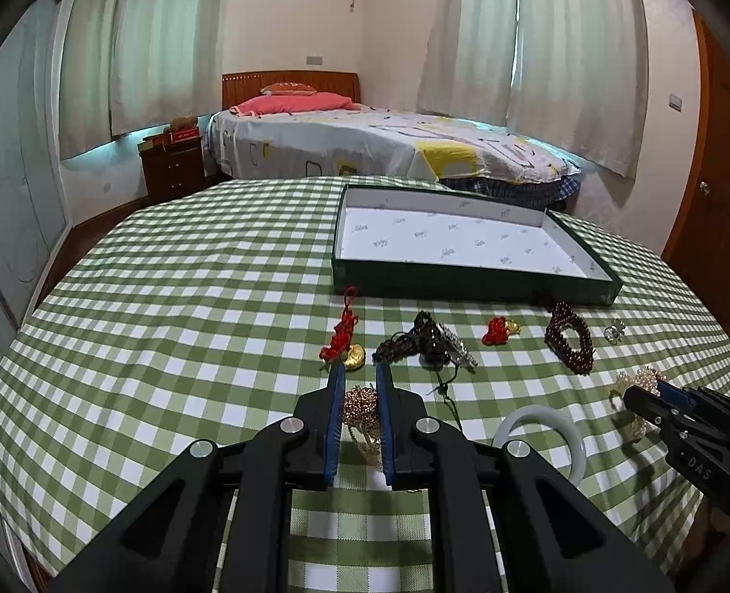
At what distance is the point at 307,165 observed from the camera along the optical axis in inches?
34.99

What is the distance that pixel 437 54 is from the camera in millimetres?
1588

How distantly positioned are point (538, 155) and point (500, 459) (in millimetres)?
1571

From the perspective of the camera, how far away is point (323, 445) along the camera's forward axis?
0.222 ft

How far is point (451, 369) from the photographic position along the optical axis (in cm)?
19.5

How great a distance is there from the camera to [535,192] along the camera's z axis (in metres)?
1.034

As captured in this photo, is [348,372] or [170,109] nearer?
[348,372]

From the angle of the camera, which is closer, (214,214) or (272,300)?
(272,300)

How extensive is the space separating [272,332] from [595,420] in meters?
0.256

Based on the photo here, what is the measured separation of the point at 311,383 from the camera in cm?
18.1

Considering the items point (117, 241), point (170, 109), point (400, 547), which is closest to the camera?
point (400, 547)

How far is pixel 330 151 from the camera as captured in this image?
2.538 ft

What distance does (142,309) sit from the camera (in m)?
0.218

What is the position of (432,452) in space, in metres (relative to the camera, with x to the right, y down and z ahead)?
(0.017, 0.040, 0.066)

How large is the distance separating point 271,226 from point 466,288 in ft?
0.806

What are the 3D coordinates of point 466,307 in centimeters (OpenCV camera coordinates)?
(9.0, 1.0, 25.0)

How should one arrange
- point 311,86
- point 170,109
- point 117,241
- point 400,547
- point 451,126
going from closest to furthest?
point 400,547, point 117,241, point 451,126, point 170,109, point 311,86

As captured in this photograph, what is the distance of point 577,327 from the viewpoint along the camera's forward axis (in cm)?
23.0

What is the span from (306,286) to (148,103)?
2327mm

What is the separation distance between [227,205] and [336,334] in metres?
0.335

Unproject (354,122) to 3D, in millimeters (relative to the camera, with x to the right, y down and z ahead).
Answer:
(-31, -558, 826)

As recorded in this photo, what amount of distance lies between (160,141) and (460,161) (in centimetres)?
191.5
